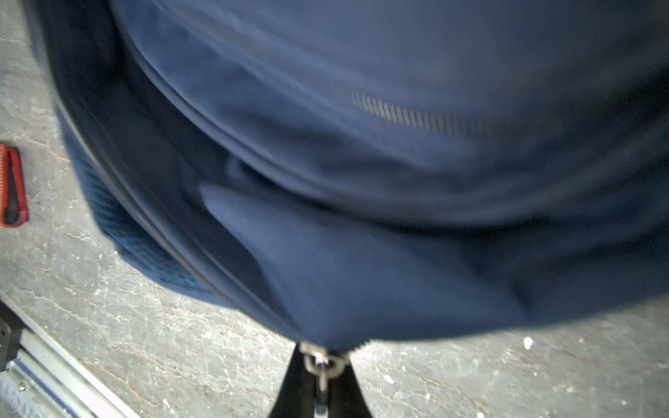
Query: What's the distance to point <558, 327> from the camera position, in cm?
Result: The depth of point <558, 327> is 13.4 cm.
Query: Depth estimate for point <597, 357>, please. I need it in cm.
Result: Along the camera's viewing axis, point <597, 357> is 13.2 cm out.
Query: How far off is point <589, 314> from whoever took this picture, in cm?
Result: The estimated depth of point <589, 314> from the camera is 12.7 cm.
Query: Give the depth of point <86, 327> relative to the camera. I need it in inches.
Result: The depth of point <86, 327> is 9.5 in.
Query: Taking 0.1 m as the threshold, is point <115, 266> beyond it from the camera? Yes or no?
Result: yes
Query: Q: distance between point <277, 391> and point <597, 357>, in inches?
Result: The distance of point <277, 391> from point <597, 357> is about 8.2 in.
